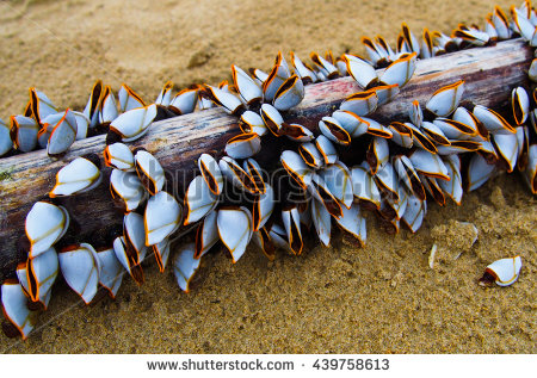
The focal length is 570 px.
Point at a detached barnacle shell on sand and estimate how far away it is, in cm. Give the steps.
Position in the image: (501, 272)
Endpoints: (480, 283), (520, 262)
Size in pixels = sqrt((520 - 480)^2 + (283 - 262)^2) = 45 px
Real size ≈ 2.6 cm
Depth = focal length * real size / size in pixels = 570 * 2.6 / 45 = 32.9 cm
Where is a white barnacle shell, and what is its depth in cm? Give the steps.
Position in the image: (80, 270)
Endpoints: (73, 246), (90, 301)
Size in pixels = sqrt((90 - 73)^2 + (301 - 246)^2) = 58 px
Real size ≈ 3.1 cm
Depth = focal length * real size / size in pixels = 570 * 3.1 / 58 = 30.5 cm
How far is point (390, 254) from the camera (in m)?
0.337
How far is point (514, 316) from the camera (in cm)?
30.8
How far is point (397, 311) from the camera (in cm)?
31.4
